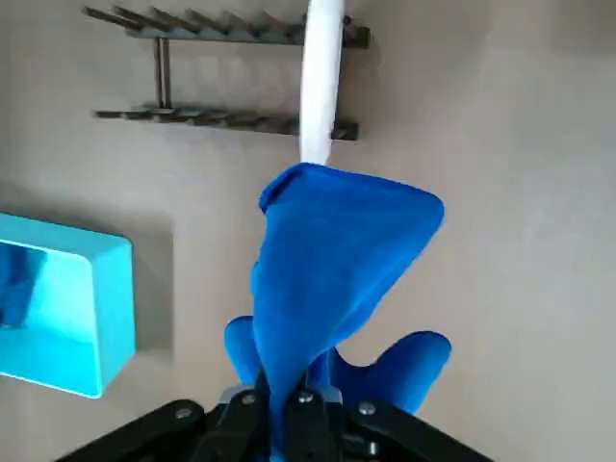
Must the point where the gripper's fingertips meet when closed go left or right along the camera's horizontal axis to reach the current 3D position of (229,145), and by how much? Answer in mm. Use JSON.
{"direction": "left", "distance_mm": 101}

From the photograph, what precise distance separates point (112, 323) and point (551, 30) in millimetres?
687

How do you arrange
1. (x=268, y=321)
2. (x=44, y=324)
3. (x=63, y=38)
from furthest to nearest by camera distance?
1. (x=44, y=324)
2. (x=63, y=38)
3. (x=268, y=321)

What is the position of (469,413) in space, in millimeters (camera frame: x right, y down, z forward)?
(246, 278, 568)

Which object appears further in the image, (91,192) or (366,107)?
(91,192)

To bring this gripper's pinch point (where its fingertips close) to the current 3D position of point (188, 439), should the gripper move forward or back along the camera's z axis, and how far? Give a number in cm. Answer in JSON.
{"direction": "back", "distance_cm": 5.8}

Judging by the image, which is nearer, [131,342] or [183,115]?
[183,115]

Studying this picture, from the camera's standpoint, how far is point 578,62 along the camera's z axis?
405mm

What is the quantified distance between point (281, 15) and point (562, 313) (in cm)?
52.6

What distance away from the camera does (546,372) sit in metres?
0.52

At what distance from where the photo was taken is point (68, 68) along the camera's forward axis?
521 mm

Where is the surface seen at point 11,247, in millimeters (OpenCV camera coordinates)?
(-490, 25, 607)

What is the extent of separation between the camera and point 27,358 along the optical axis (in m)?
0.63

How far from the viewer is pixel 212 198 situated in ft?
1.77

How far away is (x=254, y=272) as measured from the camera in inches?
6.08

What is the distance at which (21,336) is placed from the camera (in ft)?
2.21

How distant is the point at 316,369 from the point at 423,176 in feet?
1.26

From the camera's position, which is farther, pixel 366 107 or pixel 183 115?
pixel 183 115

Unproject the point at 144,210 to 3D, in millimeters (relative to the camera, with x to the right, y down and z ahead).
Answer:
(-251, -34, 568)

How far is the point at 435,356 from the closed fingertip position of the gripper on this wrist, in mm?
70

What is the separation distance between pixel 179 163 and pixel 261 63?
182 mm

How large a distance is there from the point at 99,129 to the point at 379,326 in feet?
1.65

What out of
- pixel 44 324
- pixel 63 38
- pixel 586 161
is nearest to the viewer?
pixel 586 161

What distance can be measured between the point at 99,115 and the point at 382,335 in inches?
20.45

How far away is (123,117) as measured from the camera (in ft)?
1.64

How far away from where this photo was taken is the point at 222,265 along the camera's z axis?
571mm

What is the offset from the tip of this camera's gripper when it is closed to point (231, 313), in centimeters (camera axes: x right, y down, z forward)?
(-11.6, 7.4, 43.9)
